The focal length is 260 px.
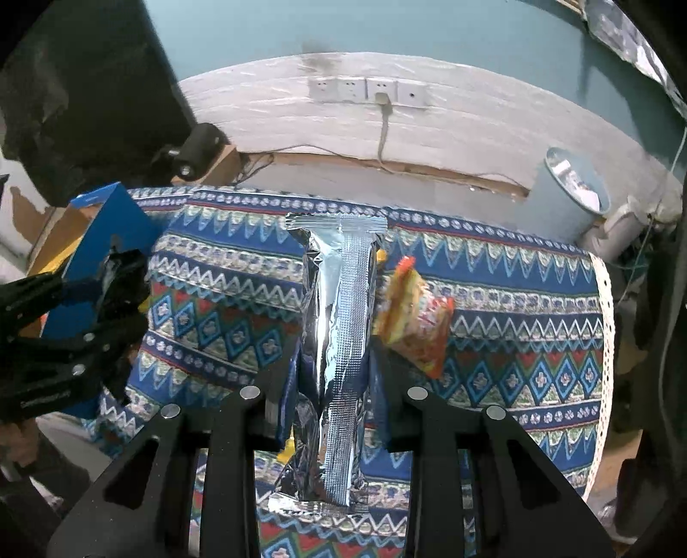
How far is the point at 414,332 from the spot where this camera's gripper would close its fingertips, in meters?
0.08

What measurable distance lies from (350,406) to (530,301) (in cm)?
25.0

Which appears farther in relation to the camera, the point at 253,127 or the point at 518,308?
the point at 253,127

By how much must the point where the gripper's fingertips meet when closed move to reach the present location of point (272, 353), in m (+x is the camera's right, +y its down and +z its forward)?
(-0.060, 0.039, 0.124)

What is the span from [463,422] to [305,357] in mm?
66

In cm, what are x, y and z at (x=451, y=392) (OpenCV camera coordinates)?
(11.3, 10.9, 21.6)

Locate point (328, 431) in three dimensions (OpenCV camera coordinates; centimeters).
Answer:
(-0.1, 6.2, 9.4)

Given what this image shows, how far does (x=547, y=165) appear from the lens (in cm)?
44.4

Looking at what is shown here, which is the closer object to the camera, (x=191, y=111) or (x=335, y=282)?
(x=335, y=282)

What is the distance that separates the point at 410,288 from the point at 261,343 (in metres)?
0.16

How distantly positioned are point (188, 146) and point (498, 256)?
0.95 m

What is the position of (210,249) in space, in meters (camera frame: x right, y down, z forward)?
(-0.151, -0.035, 0.304)

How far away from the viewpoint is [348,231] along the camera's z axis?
0.12 meters

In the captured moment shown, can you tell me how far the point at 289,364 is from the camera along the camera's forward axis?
94mm

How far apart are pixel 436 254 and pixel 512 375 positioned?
153 millimetres

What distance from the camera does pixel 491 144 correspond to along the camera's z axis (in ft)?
2.03

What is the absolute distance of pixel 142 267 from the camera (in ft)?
0.41

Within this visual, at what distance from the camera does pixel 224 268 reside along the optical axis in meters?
0.29

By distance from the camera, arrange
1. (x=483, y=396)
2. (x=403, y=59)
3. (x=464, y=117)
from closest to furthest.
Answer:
(x=483, y=396) < (x=403, y=59) < (x=464, y=117)

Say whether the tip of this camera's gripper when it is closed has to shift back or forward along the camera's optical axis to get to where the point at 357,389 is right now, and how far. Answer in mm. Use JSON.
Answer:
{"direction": "back", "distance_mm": 29}

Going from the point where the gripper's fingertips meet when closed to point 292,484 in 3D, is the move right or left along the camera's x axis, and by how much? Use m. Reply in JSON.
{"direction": "left", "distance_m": 0.019}

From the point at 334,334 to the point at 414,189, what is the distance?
798 millimetres

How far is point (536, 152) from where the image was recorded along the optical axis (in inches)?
22.12

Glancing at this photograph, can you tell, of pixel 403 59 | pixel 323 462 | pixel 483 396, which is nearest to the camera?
pixel 323 462

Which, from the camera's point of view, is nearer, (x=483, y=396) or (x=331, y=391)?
(x=331, y=391)

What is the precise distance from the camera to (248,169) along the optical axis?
93.3 cm

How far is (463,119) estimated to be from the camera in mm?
586
